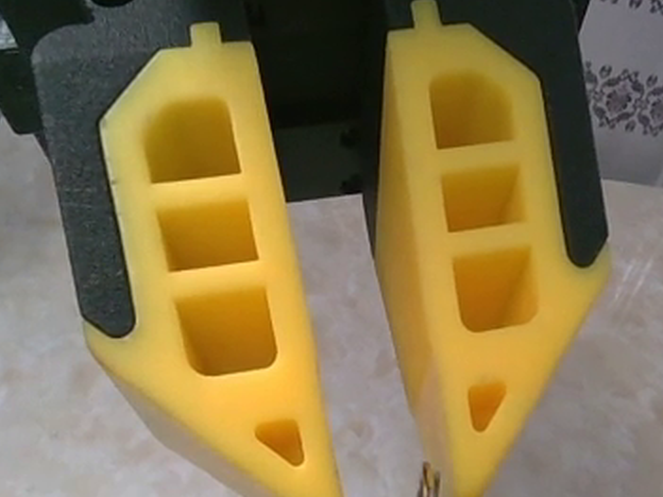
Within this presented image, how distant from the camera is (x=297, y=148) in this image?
0.146 metres

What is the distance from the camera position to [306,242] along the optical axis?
604mm

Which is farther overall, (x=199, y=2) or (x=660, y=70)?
(x=660, y=70)

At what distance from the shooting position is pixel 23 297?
1.629 feet

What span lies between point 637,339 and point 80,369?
1.370 ft

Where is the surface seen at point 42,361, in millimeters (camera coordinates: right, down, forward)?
(-169, 68, 455)

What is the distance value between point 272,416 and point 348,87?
7.0cm

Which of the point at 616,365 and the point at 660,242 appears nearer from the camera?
the point at 616,365

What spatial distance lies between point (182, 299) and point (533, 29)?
5.8cm

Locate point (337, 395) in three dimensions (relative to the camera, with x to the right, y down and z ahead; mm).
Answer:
(4, 95, 473)

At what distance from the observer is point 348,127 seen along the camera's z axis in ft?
0.476

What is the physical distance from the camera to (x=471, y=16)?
100 millimetres

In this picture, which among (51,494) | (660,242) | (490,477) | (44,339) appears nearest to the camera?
(490,477)

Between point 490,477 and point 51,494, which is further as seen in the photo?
point 51,494

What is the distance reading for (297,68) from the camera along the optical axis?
133 millimetres

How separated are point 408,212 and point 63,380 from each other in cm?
39.4

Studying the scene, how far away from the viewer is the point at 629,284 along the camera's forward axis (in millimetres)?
645

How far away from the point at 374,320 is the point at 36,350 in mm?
221

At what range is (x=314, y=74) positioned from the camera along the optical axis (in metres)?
0.134

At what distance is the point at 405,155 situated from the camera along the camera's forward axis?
0.319 ft

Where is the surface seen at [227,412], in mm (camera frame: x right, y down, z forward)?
(-12, 20, 89)

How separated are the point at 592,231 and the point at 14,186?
1.850 feet

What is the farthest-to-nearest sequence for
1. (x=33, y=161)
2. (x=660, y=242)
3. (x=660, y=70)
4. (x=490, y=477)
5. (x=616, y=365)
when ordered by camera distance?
(x=660, y=70)
(x=660, y=242)
(x=33, y=161)
(x=616, y=365)
(x=490, y=477)
